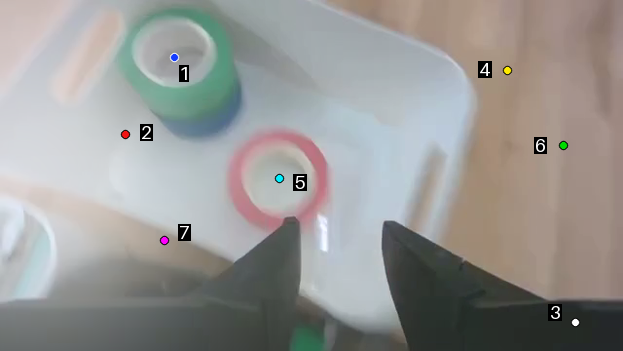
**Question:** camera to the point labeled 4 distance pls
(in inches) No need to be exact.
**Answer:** 11

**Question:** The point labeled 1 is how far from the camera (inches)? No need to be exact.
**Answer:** 7

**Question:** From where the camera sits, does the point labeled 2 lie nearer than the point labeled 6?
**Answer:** Yes.

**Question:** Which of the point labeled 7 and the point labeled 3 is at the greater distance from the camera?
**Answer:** point labeled 7

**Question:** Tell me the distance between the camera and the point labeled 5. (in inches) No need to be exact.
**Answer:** 9

